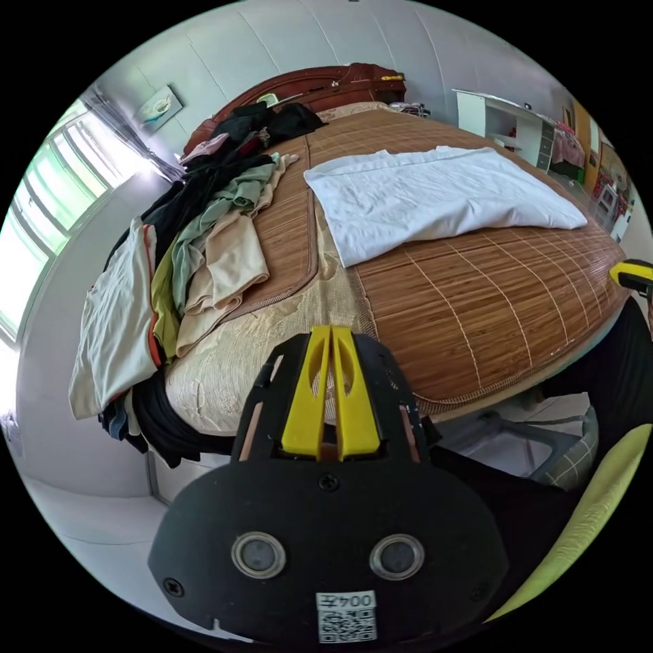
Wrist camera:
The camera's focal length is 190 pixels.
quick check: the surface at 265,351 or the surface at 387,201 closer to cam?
the surface at 265,351
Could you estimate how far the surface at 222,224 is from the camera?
36.6 centimeters
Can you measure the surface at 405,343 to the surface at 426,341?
1.9 centimeters
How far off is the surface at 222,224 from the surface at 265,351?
37.3 centimeters
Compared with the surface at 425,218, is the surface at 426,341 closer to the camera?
yes
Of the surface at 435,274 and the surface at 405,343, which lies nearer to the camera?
the surface at 405,343
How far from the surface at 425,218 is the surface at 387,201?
10.8 centimeters
